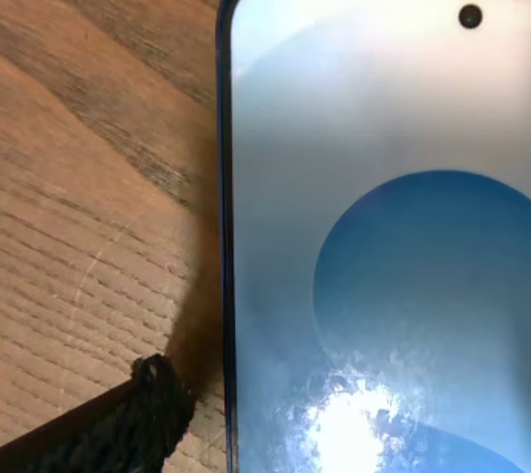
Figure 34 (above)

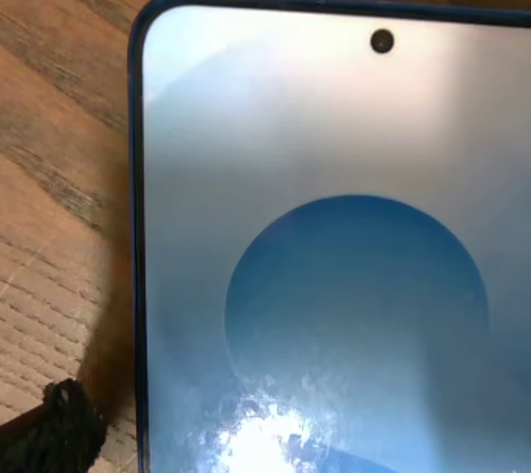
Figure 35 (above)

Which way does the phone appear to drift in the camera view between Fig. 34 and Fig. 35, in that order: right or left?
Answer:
left
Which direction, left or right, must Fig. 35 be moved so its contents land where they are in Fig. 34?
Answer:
right
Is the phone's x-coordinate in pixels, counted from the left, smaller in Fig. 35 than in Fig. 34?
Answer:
yes
